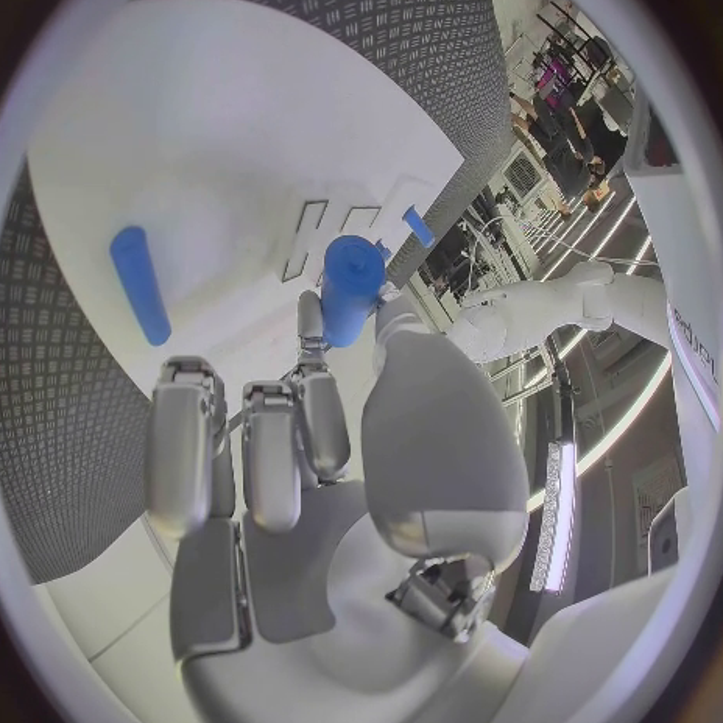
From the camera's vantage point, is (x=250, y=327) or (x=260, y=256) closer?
(x=260, y=256)

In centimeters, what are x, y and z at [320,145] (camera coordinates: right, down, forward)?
(-2.0, -9.1, 8.6)

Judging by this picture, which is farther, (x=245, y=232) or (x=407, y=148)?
(x=407, y=148)

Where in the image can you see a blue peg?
(137, 284)

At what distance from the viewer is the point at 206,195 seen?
0.06 m

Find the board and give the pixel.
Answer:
(218, 134)

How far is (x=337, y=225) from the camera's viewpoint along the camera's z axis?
0.436 feet

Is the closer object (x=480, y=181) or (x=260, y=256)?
(x=260, y=256)

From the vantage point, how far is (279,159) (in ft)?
0.25

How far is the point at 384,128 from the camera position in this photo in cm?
10.4

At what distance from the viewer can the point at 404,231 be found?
28.7cm

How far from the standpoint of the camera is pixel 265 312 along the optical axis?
0.558 feet

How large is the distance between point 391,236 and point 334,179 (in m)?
0.17

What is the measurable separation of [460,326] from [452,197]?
0.688 ft

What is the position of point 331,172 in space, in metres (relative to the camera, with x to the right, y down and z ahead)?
(-0.017, -0.092, 0.106)

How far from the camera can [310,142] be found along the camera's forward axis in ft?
0.27

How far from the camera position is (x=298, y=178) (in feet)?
0.31

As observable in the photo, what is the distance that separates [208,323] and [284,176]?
0.09 meters

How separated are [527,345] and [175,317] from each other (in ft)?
1.54
